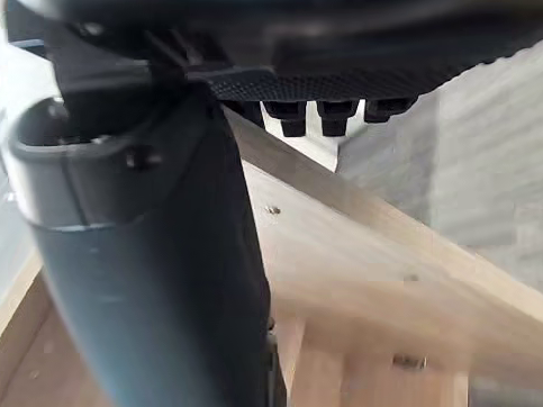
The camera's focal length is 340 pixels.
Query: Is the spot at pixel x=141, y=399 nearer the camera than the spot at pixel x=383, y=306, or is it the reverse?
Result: the spot at pixel x=141, y=399
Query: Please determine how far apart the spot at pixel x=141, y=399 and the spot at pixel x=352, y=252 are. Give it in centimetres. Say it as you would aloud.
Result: twelve centimetres
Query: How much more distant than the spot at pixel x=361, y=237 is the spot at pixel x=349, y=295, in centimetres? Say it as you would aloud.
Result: ten centimetres
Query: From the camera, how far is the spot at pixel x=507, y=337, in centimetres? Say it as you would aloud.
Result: twenty centimetres
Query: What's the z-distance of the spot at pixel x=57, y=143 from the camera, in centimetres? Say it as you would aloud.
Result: five centimetres
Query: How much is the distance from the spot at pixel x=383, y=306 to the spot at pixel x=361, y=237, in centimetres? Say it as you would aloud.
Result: twelve centimetres
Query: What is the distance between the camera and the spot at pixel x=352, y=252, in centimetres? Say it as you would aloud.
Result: sixteen centimetres
